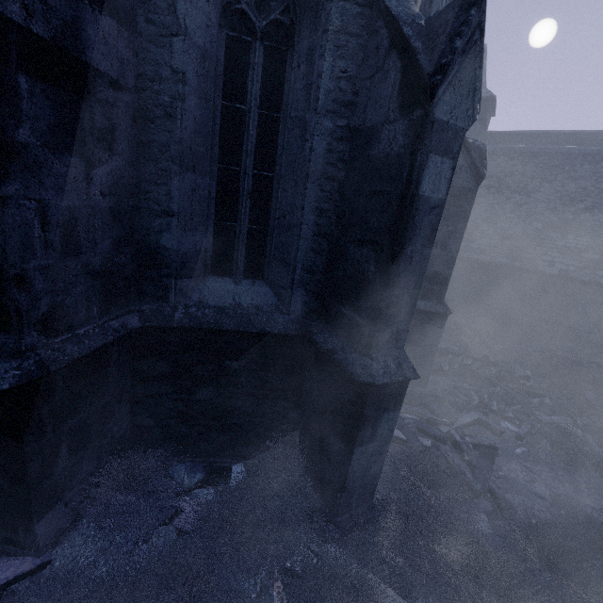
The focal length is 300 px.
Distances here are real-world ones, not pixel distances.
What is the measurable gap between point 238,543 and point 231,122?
180 inches

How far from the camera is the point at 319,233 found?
351 centimetres

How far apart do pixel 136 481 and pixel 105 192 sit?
3087 millimetres

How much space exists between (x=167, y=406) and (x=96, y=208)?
7.77 ft

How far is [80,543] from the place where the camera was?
120 inches

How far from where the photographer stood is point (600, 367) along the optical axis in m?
9.34

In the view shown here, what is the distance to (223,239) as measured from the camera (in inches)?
152

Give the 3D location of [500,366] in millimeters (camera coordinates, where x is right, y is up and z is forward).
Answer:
(5437, -1787, 8227)

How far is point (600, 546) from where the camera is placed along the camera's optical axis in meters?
3.97

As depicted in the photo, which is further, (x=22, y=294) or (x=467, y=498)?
(x=467, y=498)

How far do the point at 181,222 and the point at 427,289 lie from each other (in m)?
4.73

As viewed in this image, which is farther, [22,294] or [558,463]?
[558,463]

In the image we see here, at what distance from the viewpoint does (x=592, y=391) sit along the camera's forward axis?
7750mm

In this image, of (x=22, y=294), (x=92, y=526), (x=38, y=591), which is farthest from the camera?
(x=92, y=526)

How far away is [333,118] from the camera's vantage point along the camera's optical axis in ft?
10.4

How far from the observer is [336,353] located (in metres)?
3.30

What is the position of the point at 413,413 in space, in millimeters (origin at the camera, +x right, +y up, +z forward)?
(2293, -2293, 6191)

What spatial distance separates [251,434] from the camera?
4.00m

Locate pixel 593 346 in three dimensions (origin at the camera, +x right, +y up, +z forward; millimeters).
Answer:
(11674, -1792, 12070)

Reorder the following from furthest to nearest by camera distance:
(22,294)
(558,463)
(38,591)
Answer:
(558,463) → (38,591) → (22,294)

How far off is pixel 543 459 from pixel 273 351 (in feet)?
18.8

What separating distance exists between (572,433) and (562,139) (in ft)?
97.5

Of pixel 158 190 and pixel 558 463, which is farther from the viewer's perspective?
pixel 558 463
